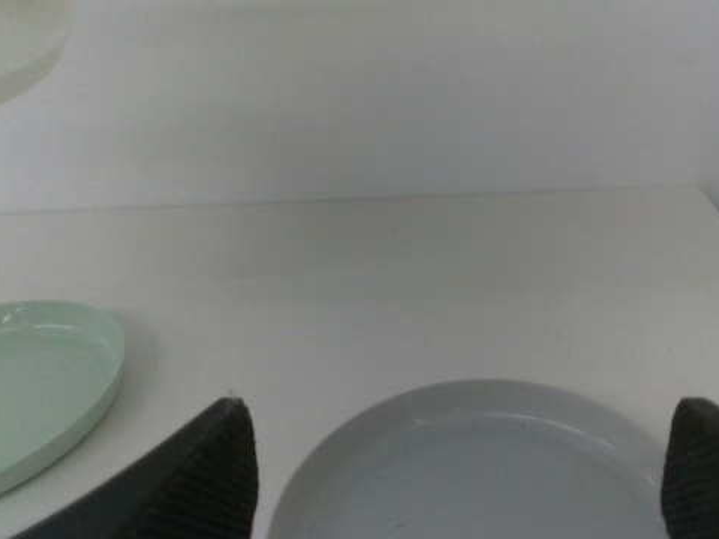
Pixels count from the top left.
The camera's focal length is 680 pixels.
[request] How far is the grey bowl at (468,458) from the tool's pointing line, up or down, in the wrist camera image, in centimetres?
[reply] down by 13.9
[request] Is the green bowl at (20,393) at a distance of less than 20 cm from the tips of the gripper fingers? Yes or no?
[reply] No.
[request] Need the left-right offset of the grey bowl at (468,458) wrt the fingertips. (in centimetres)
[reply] right by 1.5
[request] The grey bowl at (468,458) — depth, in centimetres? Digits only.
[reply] 34.4
